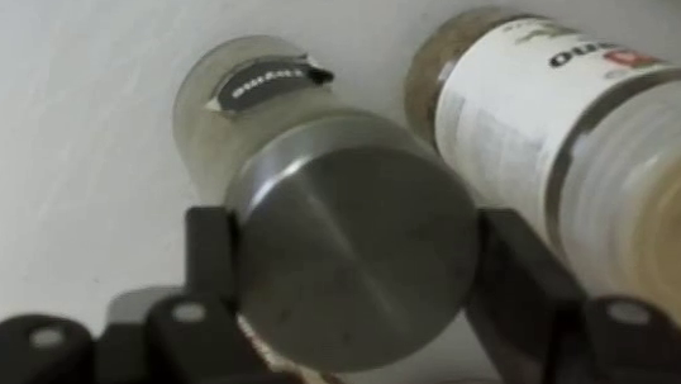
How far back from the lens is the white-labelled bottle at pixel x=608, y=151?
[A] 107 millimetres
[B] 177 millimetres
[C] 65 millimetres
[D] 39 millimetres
B
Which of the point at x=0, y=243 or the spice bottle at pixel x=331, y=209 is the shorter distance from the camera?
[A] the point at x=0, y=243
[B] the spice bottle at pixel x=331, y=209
B
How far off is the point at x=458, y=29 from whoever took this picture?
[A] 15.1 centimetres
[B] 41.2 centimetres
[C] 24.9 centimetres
C
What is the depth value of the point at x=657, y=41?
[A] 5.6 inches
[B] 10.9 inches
B
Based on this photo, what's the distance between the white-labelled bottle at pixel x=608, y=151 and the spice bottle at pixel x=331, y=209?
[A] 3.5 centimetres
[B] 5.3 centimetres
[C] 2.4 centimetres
B
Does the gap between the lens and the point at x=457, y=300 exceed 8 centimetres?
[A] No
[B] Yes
B
